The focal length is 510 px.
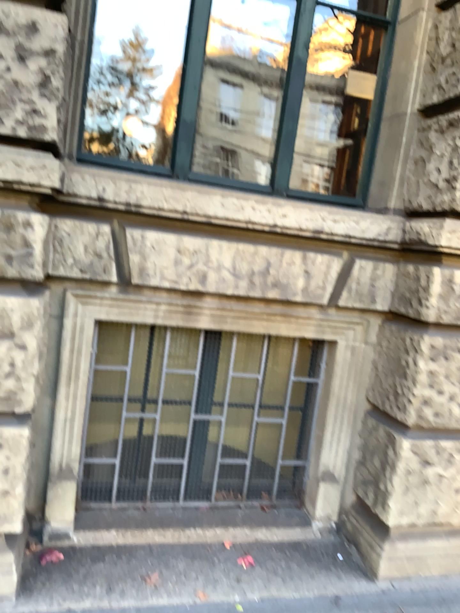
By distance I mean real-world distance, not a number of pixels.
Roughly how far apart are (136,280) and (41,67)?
3.04 ft

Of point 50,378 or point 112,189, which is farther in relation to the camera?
point 50,378

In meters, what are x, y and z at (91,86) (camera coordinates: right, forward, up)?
(-0.64, 2.36, 0.98)

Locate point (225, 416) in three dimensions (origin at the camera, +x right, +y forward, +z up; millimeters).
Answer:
(-21, 2768, -630)

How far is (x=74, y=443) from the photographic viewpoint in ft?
8.07

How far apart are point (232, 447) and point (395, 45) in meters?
2.30

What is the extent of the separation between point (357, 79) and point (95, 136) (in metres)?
2.93

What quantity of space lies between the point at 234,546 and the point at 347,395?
3.15ft

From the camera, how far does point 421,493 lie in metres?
2.51

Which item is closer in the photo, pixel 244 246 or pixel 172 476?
pixel 244 246

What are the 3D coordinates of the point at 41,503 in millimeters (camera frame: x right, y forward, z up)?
(-887, 2418, -957)

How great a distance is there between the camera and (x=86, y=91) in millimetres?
2332

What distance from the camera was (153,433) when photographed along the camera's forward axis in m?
2.66

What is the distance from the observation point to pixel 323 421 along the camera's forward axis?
279 cm

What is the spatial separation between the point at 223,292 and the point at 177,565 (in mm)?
1296

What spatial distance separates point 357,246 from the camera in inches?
102

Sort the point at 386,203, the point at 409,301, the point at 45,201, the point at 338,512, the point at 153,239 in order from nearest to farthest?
the point at 45,201
the point at 153,239
the point at 409,301
the point at 386,203
the point at 338,512

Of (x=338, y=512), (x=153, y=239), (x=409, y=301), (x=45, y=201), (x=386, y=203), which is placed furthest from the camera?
(x=338, y=512)

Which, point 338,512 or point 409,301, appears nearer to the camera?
point 409,301

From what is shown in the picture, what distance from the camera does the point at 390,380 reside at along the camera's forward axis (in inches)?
103

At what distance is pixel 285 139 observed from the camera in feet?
8.96

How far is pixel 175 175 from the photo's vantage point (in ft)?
8.42

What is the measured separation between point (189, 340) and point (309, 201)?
3.02 ft
